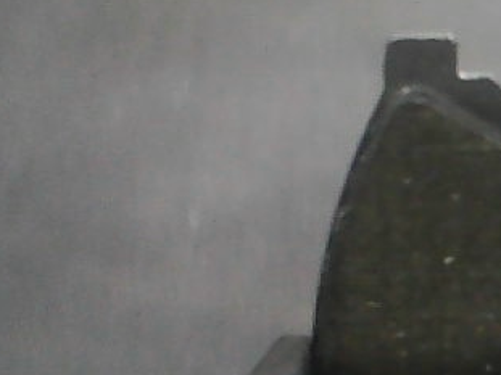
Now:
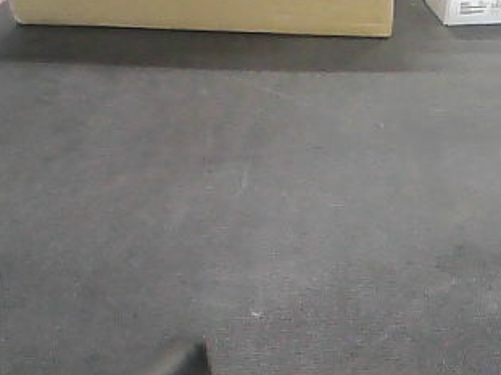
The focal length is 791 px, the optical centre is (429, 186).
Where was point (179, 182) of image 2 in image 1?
[115, 85]
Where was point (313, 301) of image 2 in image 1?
[253, 209]
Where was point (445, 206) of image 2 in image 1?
hidden
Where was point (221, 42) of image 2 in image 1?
out of view
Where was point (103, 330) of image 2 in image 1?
[30, 229]
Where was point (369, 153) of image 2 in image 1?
[318, 66]
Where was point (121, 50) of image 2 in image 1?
out of view
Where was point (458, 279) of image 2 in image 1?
hidden
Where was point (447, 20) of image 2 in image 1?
out of view
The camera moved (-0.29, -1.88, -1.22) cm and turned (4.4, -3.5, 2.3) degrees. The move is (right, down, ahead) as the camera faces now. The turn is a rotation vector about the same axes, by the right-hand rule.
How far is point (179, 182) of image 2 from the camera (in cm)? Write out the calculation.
In image 1: (115, 85)
Lens distortion: small
Corrected for the turn = (115, 85) rotated by (-4.4, 3.5, -2.3) degrees = (169, 159)
Disparity in y = 159 - 182 = -23 px
Pixels from centre = 159 - 186 = -27 px
Depth = (focal length * move down - pixels from centre * move ahead) / disparity = (791 * (-1.88) - (-27) * (-1.22)) / (-23) = (-1487.08 - 32.94) / (-23) = -1520.02 / (-23) = 66.1 cm
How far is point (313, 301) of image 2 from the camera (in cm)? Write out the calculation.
In image 1: (253, 209)
Lens distortion: small
Corrected for the turn = (253, 209) rotated by (-4.4, 3.5, -2.3) degrees = (305, 275)
Disparity in y = 275 - 301 = -26 px
Pixels from centre = 275 - 186 = 89 px
Depth = (focal length * move down - pixels from centre * move ahead) / disparity = (791 * (-1.88) - 89 * (-1.22)) / (-26) = (-1487.08 - (-108.58)) / (-26) = -1378.5 / (-26) = 53.0 cm
